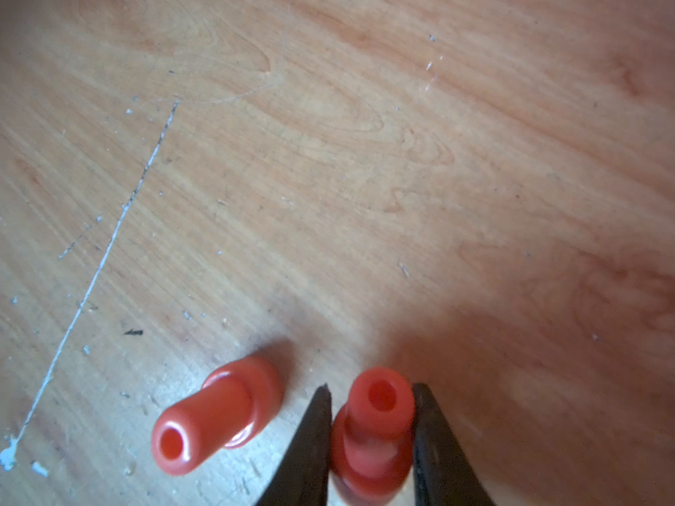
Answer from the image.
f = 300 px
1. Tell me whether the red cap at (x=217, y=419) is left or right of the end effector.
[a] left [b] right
a
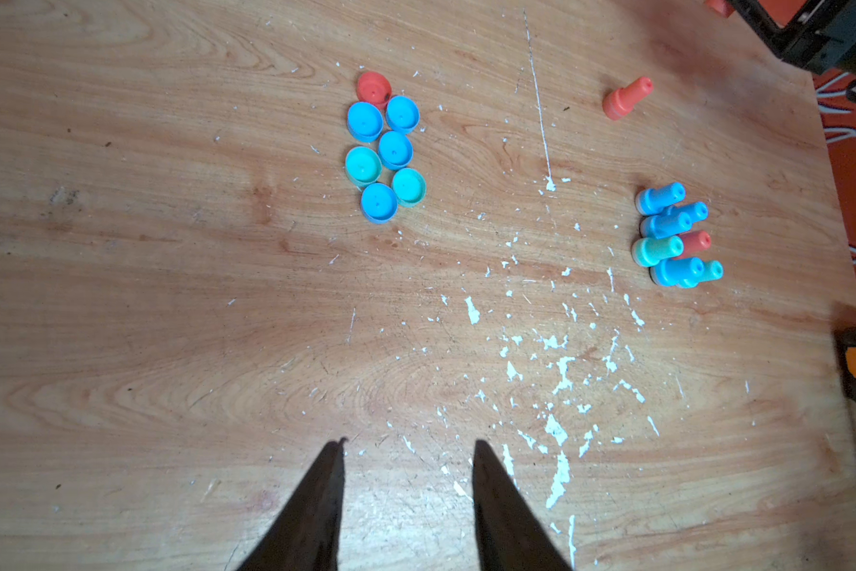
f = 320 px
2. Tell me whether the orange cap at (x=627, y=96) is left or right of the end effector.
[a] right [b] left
a
